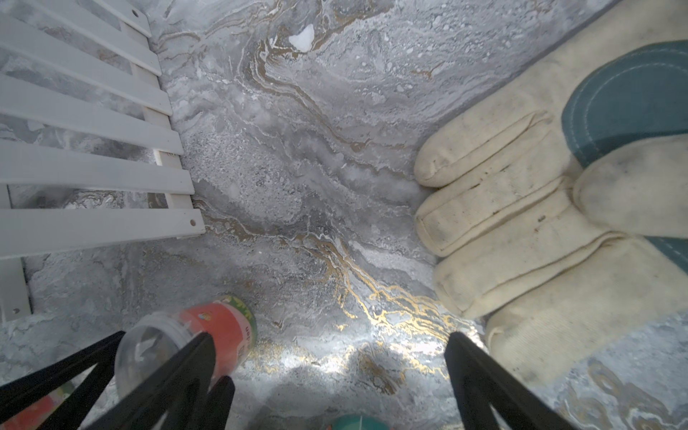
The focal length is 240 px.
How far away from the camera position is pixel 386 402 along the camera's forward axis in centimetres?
16.9

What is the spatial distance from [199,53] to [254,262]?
0.18 meters

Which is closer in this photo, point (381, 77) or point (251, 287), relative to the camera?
point (381, 77)

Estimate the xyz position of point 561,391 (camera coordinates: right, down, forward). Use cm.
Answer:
(13.6, 10.1, 14.4)

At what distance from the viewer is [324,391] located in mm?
182

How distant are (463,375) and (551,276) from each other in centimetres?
9.6

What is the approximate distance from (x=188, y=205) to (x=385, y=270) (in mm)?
176

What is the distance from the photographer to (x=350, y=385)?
0.579ft

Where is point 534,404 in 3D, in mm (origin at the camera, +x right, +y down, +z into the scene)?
(51, 46, 60)

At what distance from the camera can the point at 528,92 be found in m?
0.13

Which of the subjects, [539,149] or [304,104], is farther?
[304,104]

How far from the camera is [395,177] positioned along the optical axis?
0.540ft

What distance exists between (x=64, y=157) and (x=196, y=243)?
0.339ft

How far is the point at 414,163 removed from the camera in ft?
0.53

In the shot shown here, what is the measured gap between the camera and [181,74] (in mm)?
225

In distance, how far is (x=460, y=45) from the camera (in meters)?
0.15

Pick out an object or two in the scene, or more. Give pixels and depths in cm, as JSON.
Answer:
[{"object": "cream fabric glove", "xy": [520, 208], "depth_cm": 13.9}]

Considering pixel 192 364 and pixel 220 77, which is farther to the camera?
pixel 220 77
